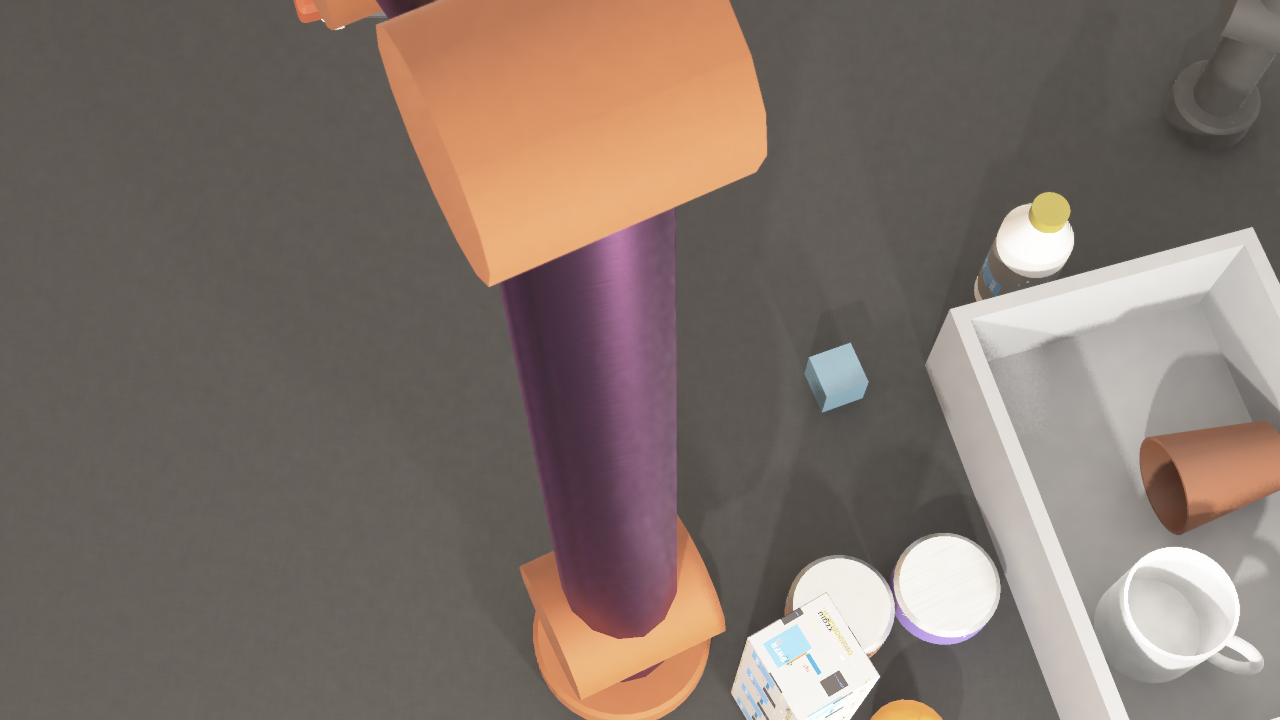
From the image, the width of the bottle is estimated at 0.06 m.
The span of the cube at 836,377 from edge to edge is 0.04 m.
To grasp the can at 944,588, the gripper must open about 0.08 m.
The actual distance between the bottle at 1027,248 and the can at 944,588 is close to 0.28 m.
